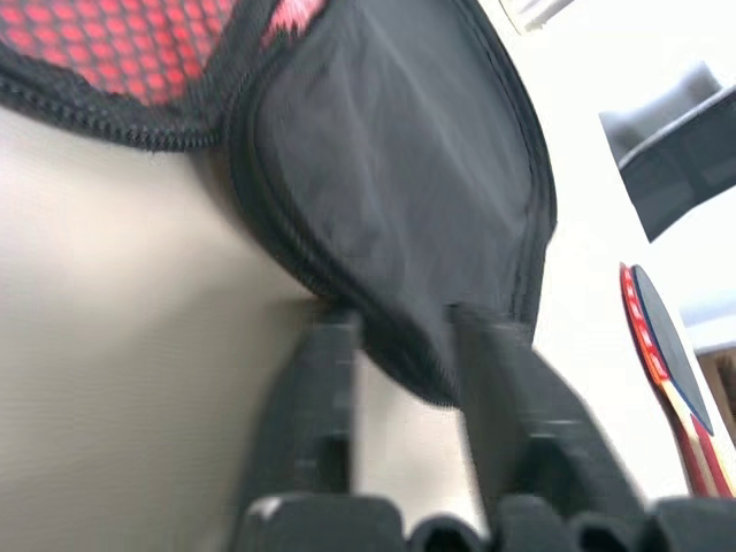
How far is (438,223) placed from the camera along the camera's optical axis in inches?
6.02

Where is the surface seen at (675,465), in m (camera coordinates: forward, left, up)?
(0.307, -0.210, -0.127)

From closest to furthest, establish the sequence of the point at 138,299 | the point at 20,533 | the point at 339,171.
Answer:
1. the point at 20,533
2. the point at 138,299
3. the point at 339,171

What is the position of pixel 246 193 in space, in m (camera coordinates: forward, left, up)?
(0.101, 0.027, 0.019)

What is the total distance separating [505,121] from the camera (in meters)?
0.258

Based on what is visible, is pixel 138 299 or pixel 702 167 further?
pixel 702 167

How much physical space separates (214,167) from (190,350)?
0.135ft

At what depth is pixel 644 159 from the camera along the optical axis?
0.854m

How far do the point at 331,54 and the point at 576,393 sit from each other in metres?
0.115

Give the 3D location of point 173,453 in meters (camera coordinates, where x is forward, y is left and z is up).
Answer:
(0.076, 0.033, -0.029)

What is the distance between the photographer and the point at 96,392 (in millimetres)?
71

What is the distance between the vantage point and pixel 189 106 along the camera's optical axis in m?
0.098

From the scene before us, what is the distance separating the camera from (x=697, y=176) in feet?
2.992

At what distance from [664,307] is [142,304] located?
49.2 cm

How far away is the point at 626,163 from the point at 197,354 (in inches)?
37.45

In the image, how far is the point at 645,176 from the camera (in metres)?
0.891

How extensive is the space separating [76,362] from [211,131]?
2.18 inches

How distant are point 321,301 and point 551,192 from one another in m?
0.198

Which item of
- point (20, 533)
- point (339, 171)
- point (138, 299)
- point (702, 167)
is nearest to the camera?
point (20, 533)

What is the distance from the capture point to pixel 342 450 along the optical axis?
6.6cm

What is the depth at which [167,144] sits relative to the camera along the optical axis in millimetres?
93

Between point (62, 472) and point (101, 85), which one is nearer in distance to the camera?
point (62, 472)

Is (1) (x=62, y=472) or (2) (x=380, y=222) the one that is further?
(2) (x=380, y=222)
